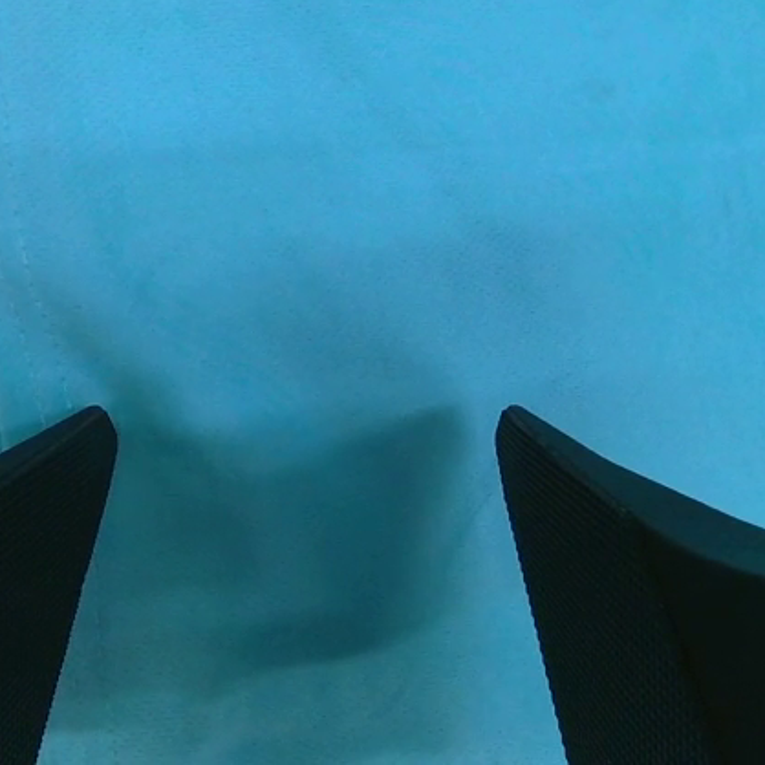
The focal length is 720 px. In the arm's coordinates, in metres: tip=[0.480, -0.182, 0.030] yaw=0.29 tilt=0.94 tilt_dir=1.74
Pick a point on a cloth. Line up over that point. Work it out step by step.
Cloth: at (308, 178)
Where the gripper would land: (294, 421)
Offset right in the image ≈ 0.004 m
Offset up in the image ≈ 0.054 m
Image right, in the arm's axes = (cos(yaw), sin(yaw)) = (cos(0.29), sin(0.29)) = (0.958, 0.286)
Image up, in the arm's axes = (-sin(yaw), cos(yaw)) = (-0.286, 0.958)
Move = offset right * image right + offset up * image up = 0.004 * (0.958, 0.286) + 0.054 * (-0.286, 0.958) = (-0.012, 0.053) m
Goal = tip + move = (0.480, -0.182) + (-0.012, 0.053) = (0.468, -0.129) m
Length of the move = sqrt((-0.012)^2 + 0.053^2) = 0.054 m
Already lined up (within 0.02 m)? 0.054 >= 0.02, so no
